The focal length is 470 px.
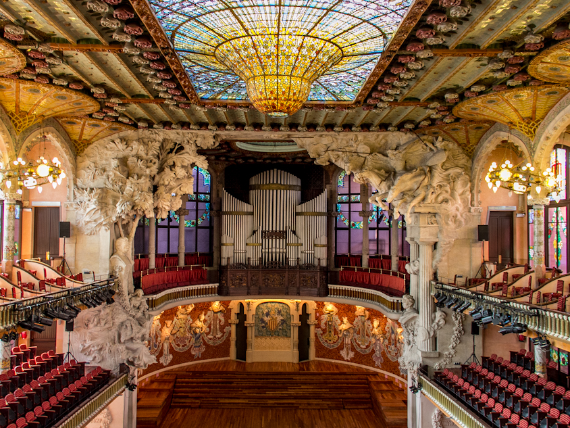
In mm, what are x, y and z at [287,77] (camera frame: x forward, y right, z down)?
(8277, 40, -2409)

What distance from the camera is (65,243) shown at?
16.8 meters

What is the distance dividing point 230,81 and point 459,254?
1045 centimetres

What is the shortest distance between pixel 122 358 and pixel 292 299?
8.22 m

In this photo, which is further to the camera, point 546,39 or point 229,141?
point 229,141

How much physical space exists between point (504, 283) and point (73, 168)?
1507 centimetres

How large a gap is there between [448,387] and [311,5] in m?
12.0

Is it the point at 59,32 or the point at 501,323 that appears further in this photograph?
the point at 501,323

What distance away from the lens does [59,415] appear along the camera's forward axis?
1181 cm

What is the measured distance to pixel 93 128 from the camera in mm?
16471

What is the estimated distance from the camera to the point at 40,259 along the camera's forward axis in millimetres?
16659

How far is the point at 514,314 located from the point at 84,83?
40.4 feet

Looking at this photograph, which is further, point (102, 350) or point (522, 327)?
point (102, 350)

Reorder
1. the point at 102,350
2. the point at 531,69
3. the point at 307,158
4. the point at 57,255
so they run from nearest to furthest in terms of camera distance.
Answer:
the point at 531,69
the point at 102,350
the point at 57,255
the point at 307,158

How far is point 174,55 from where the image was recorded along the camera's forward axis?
10111 millimetres

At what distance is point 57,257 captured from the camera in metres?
17.4

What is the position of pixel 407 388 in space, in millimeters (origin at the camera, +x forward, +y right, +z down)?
(18209, 4729, 6730)

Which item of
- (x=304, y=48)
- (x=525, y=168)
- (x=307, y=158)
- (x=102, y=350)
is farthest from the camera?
(x=307, y=158)

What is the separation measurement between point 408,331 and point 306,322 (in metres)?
7.64

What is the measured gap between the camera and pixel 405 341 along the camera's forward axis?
56.3ft

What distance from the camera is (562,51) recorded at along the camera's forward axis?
9143 millimetres

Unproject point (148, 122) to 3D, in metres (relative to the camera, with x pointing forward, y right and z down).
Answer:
(16.72, -4.92, -3.30)

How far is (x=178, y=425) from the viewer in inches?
681
